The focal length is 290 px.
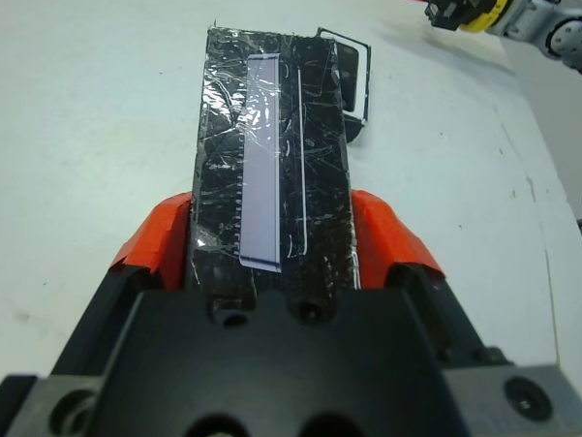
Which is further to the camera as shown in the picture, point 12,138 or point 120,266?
point 12,138

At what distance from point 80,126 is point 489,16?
36.8 centimetres

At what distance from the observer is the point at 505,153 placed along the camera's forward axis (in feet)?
0.87

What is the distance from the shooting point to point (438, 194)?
213mm

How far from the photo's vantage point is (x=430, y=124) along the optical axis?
25.6cm

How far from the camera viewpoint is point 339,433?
0.04 meters

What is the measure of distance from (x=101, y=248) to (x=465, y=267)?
20.2 cm

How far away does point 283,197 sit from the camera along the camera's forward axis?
0.11m

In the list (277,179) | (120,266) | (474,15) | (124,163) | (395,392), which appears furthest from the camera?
(474,15)

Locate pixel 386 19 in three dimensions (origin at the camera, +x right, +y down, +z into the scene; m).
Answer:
(0.108, -0.225, 0.342)

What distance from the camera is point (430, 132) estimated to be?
0.822 ft

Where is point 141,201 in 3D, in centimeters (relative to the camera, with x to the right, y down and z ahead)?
(-7.6, -0.9, 14.4)

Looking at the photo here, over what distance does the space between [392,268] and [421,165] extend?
163mm

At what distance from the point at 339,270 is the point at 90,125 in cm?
15.7

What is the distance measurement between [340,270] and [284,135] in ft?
0.19

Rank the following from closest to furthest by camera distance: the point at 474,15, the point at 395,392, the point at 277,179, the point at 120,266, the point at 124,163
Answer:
the point at 395,392 < the point at 120,266 < the point at 277,179 < the point at 124,163 < the point at 474,15

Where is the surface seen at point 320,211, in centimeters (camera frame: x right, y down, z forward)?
(1.1, -0.3, 11.0)

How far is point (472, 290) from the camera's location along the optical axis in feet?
0.58

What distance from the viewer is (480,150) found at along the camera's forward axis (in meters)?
0.26

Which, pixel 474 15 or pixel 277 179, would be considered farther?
pixel 474 15

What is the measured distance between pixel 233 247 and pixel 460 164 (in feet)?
0.70

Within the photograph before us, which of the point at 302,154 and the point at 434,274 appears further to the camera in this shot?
the point at 302,154

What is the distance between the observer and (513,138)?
286 millimetres
